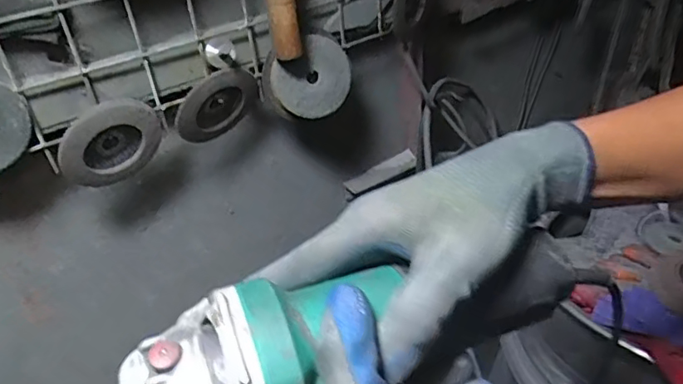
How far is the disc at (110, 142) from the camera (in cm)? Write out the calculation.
Endpoints: (59, 143), (160, 142)
Physical span ≈ 9.6 cm
Span in pixels = √((160 − 59)² + (143 − 142)²) = 101 px
Focal length ≈ 540 px
Distance = focal length × physical span / span in pixels = 540 × 9.6 / 101 = 51.3 cm
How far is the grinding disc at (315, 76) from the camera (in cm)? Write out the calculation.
Endpoints: (310, 34), (310, 119)
Physical span ≈ 9.4 cm
Span in pixels = 119 − 34 = 85 px
Distance = focal length × physical span / span in pixels = 540 × 9.4 / 85 = 59.7 cm
